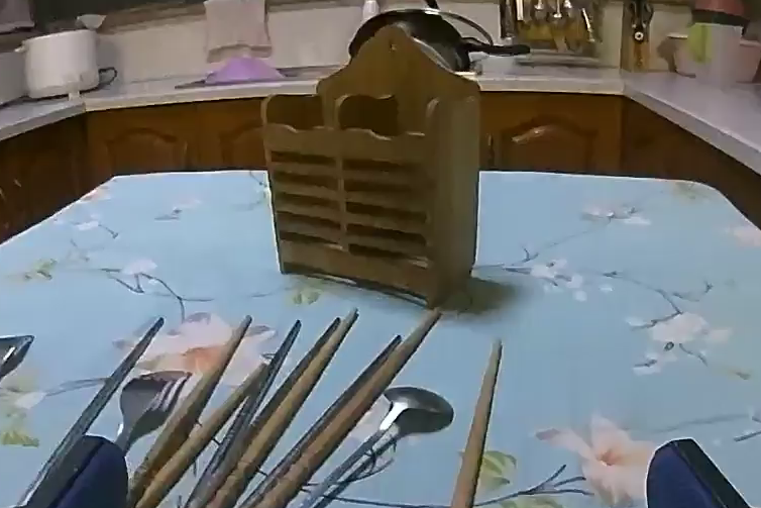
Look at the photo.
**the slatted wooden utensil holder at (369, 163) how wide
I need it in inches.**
About 6.1 in across.

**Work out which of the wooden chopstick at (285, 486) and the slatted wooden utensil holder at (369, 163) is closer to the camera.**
The wooden chopstick is nearer the lens.

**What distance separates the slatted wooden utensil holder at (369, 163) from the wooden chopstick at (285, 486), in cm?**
About 22.6 cm, straight-line.

